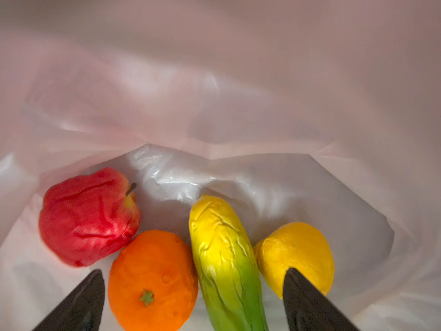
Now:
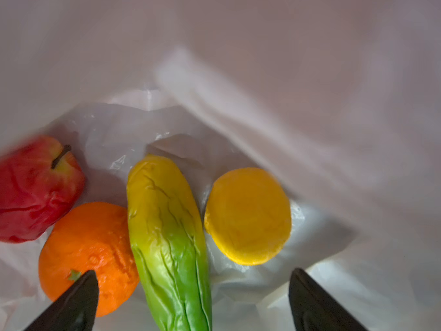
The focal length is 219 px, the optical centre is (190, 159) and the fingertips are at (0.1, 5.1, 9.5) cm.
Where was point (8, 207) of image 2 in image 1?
[92, 233]
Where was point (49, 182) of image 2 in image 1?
[127, 215]
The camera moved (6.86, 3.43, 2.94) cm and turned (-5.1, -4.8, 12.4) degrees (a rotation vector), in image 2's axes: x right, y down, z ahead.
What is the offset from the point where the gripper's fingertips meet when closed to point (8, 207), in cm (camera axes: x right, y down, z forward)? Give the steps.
Same point in image 1: (92, 233)
Lens distortion: small
Corrected for the turn = (92, 233) rotated by (5.1, 4.8, -12.4) degrees = (130, 226)
Disparity in x = 130 - 8 = 122 px
Pixels from centre = 130 - 190 = -60 px
Depth = (focal length * move right - pixels from centre * move ahead) / disparity = (219 * 6.86 - (-60) * 2.94) / 122 = (1502.34 - (-176.4)) / 122 = 1678.74 / 122 = 13.8 cm
Right of the camera ≈ -11.5 cm
Down from the camera ≈ 2.8 cm
From the fingertips = (right, down, depth) - fingertips = (-11.5, 2.8, 13.8) - (0.1, 5.1, 9.5) = (-11.6, -2.3, 4.3) cm
Is that point where the fingertips would close? no
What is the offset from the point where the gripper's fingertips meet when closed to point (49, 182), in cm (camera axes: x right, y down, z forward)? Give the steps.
Same point in image 1: (127, 215)
Lens distortion: small
Corrected for the turn = (127, 215) rotated by (5.1, 4.8, -12.4) degrees = (158, 204)
Disparity in x = 158 - 49 = 109 px
Pixels from centre = 158 - 190 = -32 px
Depth = (focal length * move right - pixels from centre * move ahead) / disparity = (219 * 6.86 - (-32) * 2.94) / 109 = (1502.34 - (-94.08)) / 109 = 1596.42 / 109 = 14.6 cm
Right of the camera = (x - centre x) * depth / focal length = (49 - 190) * 14.6 / 219 = -9.4 cm
Down from the camera = (y - centre y) * depth / focal length = (182 - 159) * 14.6 / 219 = 1.5 cm
From the fingertips = (right, down, depth) - fingertips = (-9.4, 1.5, 14.6) - (0.1, 5.1, 9.5) = (-9.5, -3.6, 5.1) cm
Is that point where the fingertips would close? no
